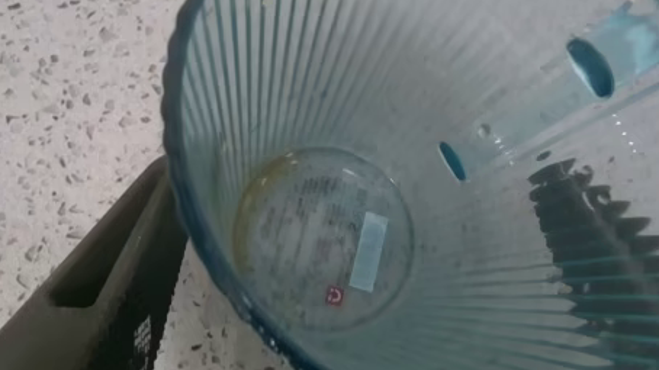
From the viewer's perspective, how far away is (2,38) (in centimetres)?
16.2

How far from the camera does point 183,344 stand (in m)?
0.147

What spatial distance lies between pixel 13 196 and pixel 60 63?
4.9 cm

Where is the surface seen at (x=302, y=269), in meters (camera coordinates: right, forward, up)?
(-0.009, 0.156, -0.028)

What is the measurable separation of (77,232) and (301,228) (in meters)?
0.072

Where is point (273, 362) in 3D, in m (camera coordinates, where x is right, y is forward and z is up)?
(-0.018, 0.151, -0.057)

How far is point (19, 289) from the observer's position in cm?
14.2

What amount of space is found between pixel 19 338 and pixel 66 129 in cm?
10.8

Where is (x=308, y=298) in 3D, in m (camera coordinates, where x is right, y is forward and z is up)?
(-0.007, 0.154, -0.037)

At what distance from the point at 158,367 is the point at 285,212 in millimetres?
62

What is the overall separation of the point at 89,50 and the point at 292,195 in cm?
9.0

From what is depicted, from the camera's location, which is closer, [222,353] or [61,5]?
[222,353]

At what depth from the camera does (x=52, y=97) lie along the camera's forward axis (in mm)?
160

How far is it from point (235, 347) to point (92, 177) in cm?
7.3

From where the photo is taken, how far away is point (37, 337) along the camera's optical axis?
0.069 metres

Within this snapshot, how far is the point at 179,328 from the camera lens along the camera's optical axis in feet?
0.487

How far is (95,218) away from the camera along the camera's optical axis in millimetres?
152

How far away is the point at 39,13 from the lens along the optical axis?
0.549 ft

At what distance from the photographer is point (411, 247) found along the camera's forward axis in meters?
0.163
